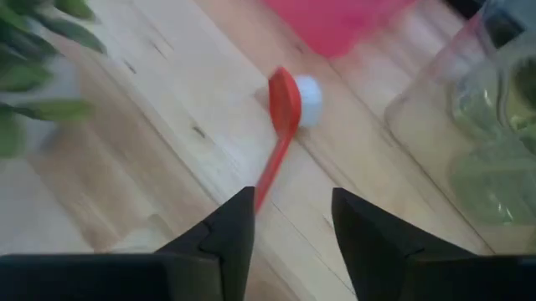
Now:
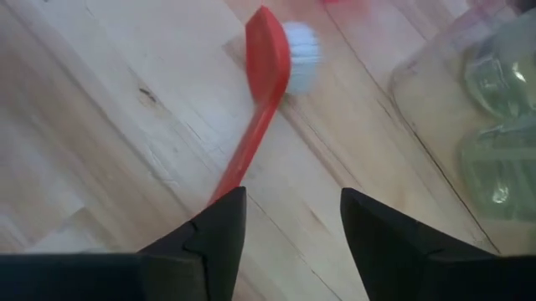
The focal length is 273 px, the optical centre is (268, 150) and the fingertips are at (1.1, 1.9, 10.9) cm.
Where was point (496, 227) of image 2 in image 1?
[493, 233]
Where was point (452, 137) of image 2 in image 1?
[444, 158]
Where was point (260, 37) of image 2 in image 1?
[278, 87]
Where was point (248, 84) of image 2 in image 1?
[271, 120]
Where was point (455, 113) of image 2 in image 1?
[445, 138]
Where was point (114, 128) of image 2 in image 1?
[176, 156]
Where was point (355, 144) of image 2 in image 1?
[359, 164]
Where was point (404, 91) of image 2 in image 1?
[399, 122]
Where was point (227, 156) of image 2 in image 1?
[257, 174]
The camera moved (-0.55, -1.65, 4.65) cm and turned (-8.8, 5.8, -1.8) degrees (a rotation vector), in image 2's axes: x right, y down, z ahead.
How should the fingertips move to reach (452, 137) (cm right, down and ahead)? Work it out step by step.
Match in image 1: (444, 158)
Lens distortion: small
Corrected for the turn = (444, 158) rotated by (8.8, -5.8, 1.8) degrees = (408, 121)
Parallax in x = 408 - 452 = -44 px
Pixels from centre = 408 - 268 = 140 px
Depth = (focal length * move right - pixels from centre * move ahead) / parallax = (273 * (-0.55) - 140 * 4.65) / (-44) = (-150.15 - 651) / (-44) = -801.15 / (-44) = 18.2 cm
Right of the camera = (x - centre x) * depth / focal length = (452 - 268) * 18.2 / 273 = 12.3 cm
Down from the camera = (y - centre y) * depth / focal length = (137 - 150) * 18.2 / 273 = -0.9 cm
From the fingertips = (right, down, depth) - fingertips = (12.3, -0.9, 18.2) - (1.1, 1.9, 10.9) = (11.2, -2.8, 7.3) cm
Would the fingertips close on that exact spot? no
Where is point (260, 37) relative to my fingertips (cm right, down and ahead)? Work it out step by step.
Match in image 1: (278, 87)
Lens distortion: small
Corrected for the turn = (278, 87) rotated by (8.8, -5.8, 1.8) degrees = (253, 41)
Parallax in x = 253 - 260 = -7 px, too small to triangulate
Estimated depth: about 14.8 cm
Right of the camera = (x - centre x) * depth / focal length = (260 - 268) * 14.8 / 273 = -0.4 cm
Down from the camera = (y - centre y) * depth / focal length = (37 - 150) * 14.8 / 273 = -6.1 cm
From the fingertips = (right, down, depth) - fingertips = (-0.4, -6.1, 14.8) - (1.1, 1.9, 10.9) = (-1.5, -8.0, 3.9) cm
Would the fingertips close on that exact spot? no
